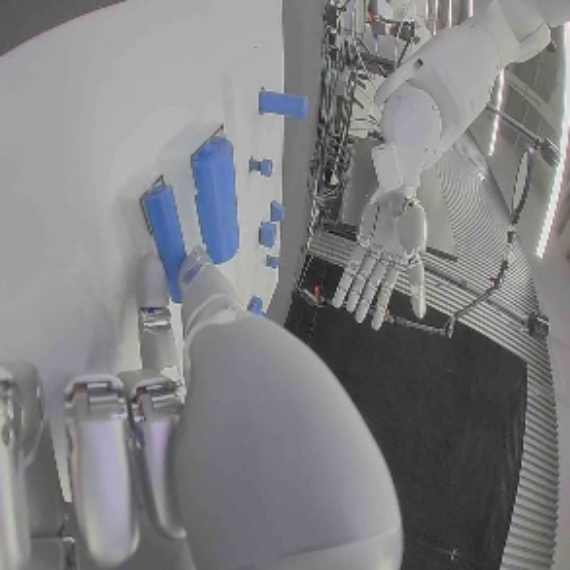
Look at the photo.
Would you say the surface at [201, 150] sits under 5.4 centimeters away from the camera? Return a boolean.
false
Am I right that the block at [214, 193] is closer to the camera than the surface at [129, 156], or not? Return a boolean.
false
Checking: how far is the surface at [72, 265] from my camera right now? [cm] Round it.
around 8 centimeters
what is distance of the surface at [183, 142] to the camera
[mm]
around 139 millimeters
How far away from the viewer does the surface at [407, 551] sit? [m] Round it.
around 0.84 meters
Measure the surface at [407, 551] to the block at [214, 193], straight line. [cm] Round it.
around 128 centimeters
